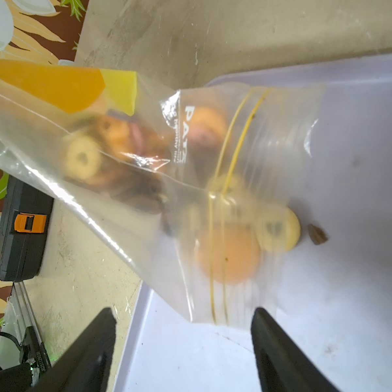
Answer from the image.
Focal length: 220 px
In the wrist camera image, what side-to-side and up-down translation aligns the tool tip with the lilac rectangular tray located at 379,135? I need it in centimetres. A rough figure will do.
Right 11 cm; up 6 cm.
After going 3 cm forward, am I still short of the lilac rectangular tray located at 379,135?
Yes.
